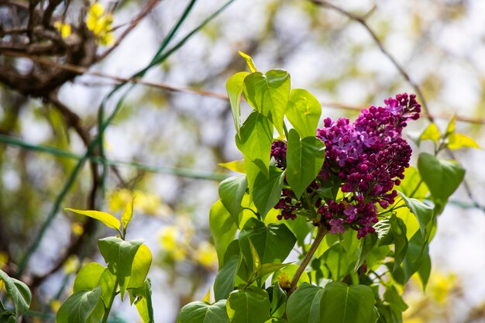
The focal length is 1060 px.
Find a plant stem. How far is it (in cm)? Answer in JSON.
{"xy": [308, 256], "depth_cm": 83.2}
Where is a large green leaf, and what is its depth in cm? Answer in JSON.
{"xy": [303, 161], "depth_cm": 79.0}
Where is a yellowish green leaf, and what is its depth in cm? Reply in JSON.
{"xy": [99, 217], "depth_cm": 82.9}
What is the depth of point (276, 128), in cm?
81.3
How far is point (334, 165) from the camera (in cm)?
82.4
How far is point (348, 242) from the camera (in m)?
0.88
